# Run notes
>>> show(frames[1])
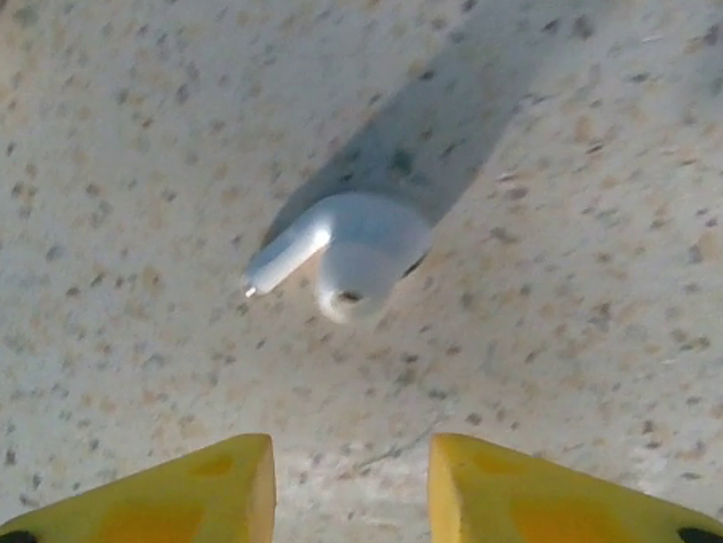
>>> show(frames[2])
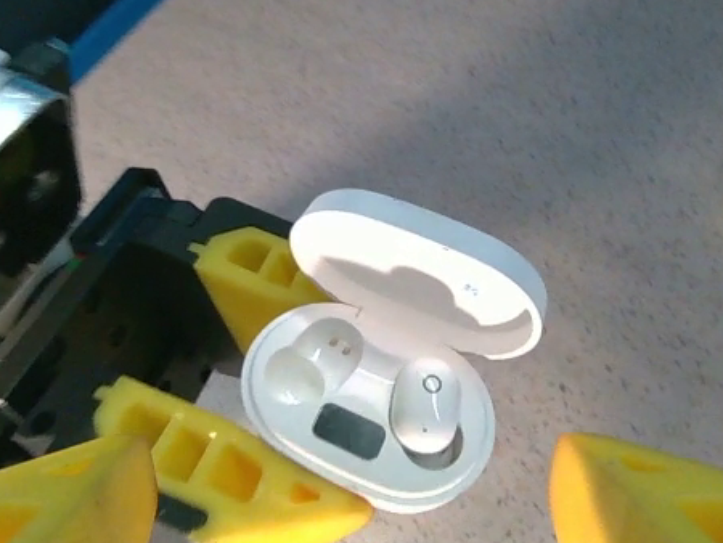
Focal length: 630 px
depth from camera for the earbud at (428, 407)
140 mm
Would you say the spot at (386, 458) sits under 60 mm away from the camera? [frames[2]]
no
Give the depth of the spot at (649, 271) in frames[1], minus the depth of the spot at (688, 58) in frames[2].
-316 mm
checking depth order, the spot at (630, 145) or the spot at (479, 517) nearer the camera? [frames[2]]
the spot at (479, 517)
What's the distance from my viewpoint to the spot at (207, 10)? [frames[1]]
103 mm
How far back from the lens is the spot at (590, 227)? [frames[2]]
384 mm
